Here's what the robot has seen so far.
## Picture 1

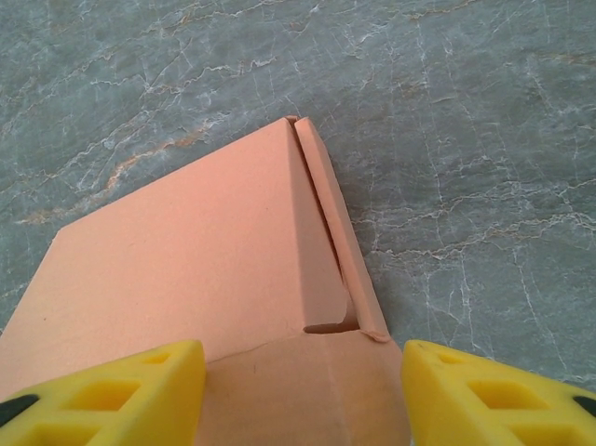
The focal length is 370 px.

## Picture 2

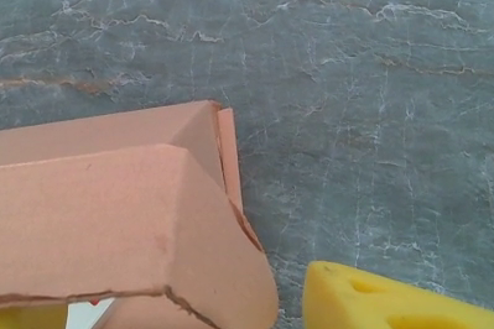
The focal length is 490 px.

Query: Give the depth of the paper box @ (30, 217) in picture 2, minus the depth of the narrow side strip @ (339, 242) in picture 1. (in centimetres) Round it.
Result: -6
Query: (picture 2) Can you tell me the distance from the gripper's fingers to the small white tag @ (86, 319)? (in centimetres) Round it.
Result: 13
